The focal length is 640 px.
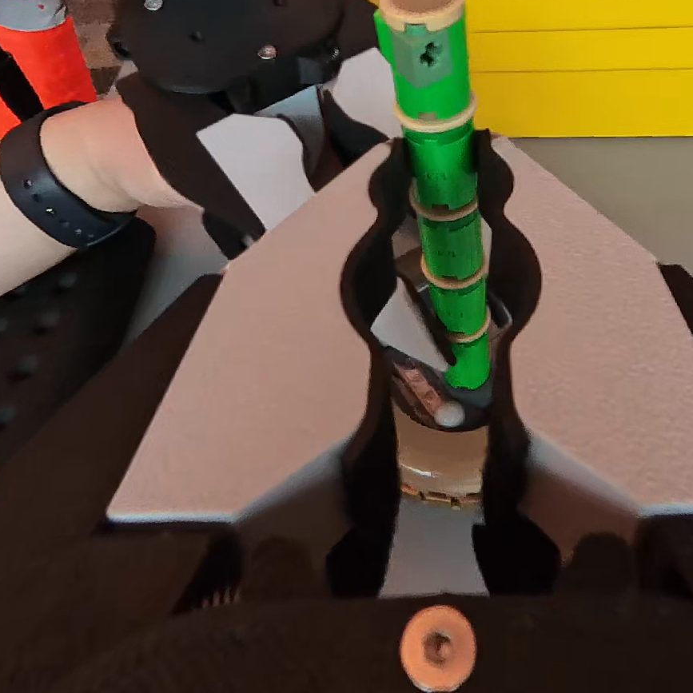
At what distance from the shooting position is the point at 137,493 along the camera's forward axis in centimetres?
7.5

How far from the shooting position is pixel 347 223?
0.104 metres

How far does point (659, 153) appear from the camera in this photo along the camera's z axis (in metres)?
0.322

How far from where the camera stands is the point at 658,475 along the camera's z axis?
0.067 m

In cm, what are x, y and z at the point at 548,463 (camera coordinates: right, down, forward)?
(2.2, 1.2, 7.1)

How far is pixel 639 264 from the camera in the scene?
9.0cm

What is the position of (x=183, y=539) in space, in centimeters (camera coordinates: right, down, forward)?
(-1.5, 1.7, 7.1)

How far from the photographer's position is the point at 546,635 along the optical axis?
0.055m

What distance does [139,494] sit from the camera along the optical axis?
7.5cm

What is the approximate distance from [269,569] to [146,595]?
11mm

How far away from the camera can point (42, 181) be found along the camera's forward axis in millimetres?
291

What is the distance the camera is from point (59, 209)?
298mm

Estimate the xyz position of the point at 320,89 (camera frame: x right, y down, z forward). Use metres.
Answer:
(-0.009, -0.091, 0.217)
